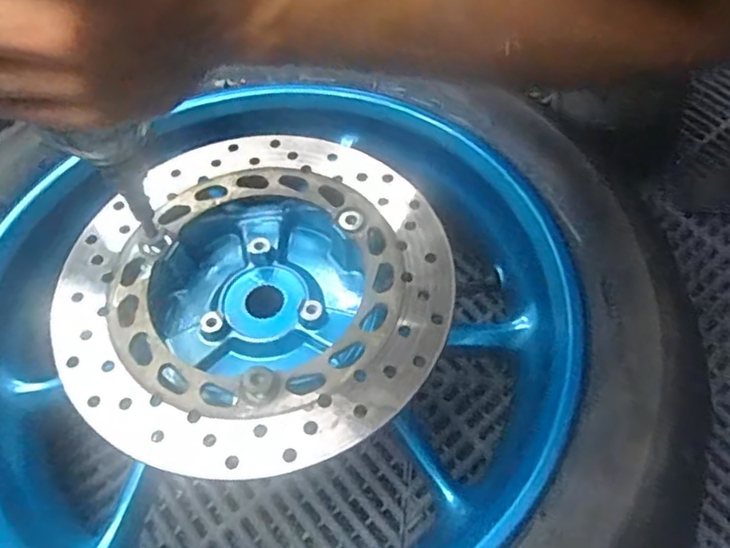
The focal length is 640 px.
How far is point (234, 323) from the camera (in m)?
0.362
